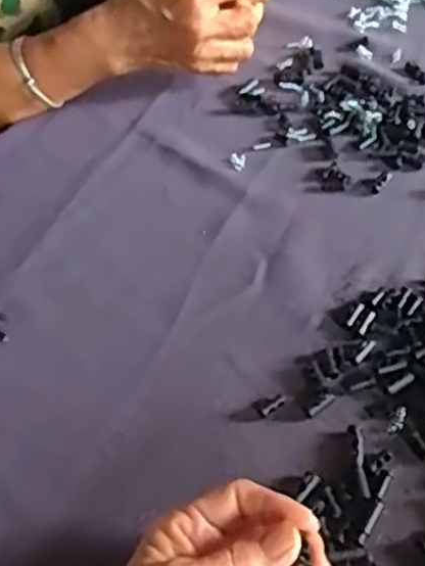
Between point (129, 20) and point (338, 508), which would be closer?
point (338, 508)

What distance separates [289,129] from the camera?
0.583 meters

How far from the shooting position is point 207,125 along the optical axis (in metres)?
0.606

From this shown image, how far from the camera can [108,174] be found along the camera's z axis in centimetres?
58.2

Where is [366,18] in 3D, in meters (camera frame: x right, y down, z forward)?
(0.143, -0.246, 0.668)

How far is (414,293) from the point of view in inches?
18.14

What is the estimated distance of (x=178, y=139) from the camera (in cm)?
59.6

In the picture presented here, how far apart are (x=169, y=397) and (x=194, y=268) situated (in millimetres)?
102

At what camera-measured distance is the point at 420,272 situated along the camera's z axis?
475 millimetres

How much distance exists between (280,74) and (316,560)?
42.9 centimetres

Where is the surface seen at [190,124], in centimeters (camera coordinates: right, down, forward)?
(-1.8, -13.2, 60.9)

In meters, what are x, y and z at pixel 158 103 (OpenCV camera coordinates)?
(-0.046, -0.154, 0.632)

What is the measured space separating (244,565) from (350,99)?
0.397 metres

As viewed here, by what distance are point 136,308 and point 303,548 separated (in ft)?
0.702

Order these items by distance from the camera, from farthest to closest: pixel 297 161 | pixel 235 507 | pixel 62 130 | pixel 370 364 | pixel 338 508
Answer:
pixel 62 130 > pixel 297 161 > pixel 370 364 > pixel 338 508 > pixel 235 507

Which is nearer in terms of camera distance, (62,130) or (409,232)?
(409,232)

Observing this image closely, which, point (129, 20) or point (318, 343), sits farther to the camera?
point (129, 20)

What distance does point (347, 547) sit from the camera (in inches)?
14.52

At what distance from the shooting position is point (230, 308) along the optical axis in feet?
1.578

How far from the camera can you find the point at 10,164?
604 mm

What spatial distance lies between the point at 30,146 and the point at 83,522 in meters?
0.333

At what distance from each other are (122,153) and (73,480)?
0.277 m

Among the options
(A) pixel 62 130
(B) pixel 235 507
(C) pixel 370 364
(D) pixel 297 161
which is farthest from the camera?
(A) pixel 62 130
